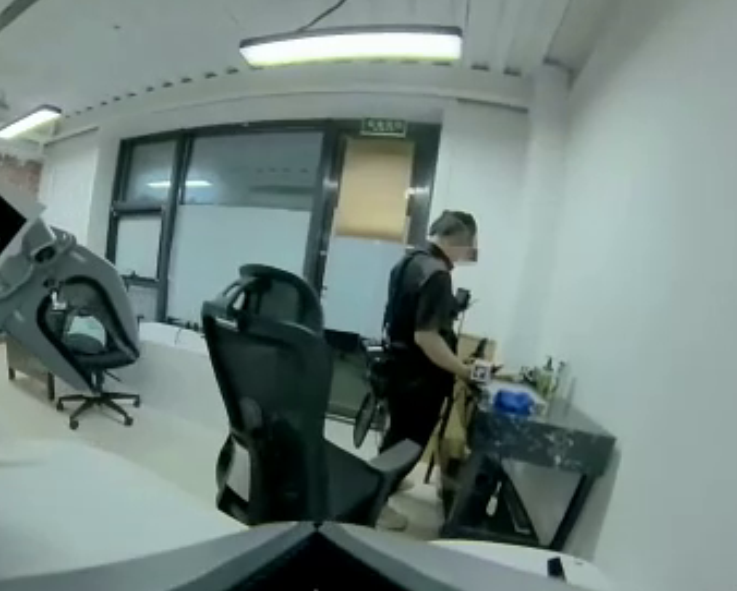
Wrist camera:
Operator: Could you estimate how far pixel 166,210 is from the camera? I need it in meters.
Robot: 3.04 meters
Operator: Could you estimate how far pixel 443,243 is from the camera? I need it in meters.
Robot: 1.43 meters
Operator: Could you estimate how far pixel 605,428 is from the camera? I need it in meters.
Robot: 1.03 meters
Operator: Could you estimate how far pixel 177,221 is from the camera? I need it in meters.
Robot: 3.09 meters
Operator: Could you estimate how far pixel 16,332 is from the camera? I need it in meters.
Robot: 0.17 meters
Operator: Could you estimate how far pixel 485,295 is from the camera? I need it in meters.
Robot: 2.23 meters
